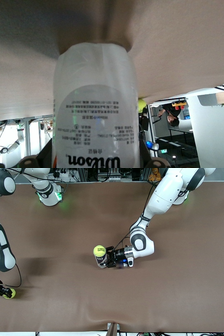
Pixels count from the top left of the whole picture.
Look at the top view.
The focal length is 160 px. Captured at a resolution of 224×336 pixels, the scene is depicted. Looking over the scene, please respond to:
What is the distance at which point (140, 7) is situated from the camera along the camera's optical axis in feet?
0.282

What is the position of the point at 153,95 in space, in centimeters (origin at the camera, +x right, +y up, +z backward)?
(16.2, -4.3, -63.3)

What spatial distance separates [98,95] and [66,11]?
0.170ft

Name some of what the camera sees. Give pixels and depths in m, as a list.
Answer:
- can [96, 125]: 0.102 m

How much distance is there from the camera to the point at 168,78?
309 mm

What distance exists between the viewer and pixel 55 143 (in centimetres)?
11.1

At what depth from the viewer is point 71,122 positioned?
105mm

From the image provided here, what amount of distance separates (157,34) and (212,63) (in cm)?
16.1

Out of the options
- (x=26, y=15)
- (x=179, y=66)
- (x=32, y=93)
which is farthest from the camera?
(x=32, y=93)

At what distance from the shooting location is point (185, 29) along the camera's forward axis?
0.388 ft

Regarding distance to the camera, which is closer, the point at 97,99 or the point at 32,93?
the point at 97,99

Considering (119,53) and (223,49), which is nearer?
(119,53)

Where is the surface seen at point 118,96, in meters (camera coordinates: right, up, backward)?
(0.004, -0.009, -0.110)

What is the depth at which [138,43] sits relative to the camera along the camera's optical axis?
0.130 meters

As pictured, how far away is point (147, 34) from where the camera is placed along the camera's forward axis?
0.117 meters

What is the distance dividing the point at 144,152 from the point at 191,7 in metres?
0.105

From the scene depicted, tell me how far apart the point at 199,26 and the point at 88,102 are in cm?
9.4

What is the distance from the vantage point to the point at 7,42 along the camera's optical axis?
0.101 metres
